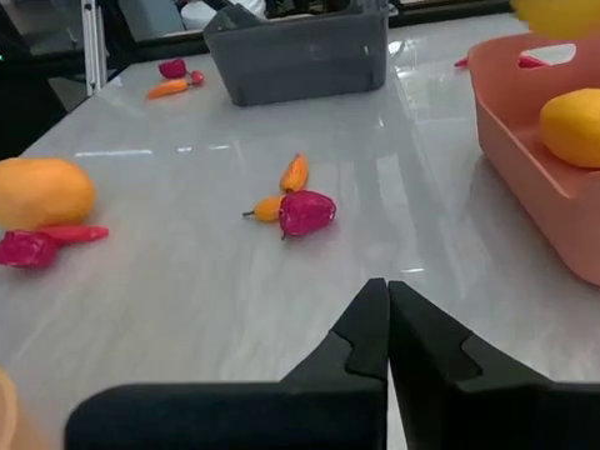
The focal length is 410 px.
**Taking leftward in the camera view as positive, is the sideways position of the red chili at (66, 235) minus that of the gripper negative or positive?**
Positive

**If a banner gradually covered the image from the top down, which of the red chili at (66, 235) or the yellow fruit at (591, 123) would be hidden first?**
The yellow fruit

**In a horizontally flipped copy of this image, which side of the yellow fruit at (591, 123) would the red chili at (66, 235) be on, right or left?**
Right

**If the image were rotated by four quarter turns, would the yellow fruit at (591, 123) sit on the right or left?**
Right

